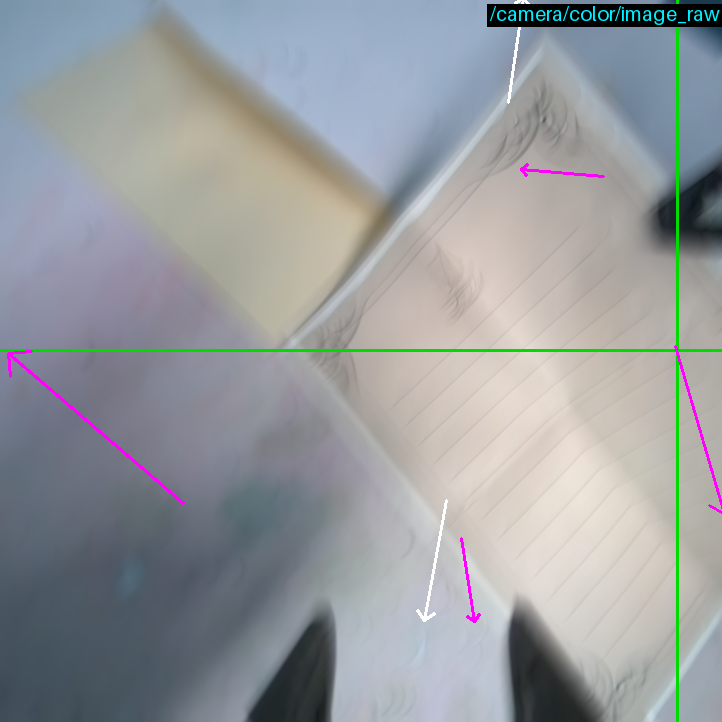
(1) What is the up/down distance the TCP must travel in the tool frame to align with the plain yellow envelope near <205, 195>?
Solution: up 7.9 centimeters
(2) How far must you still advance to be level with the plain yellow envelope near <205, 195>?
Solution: 20.8 centimeters
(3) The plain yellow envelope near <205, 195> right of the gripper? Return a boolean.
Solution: false
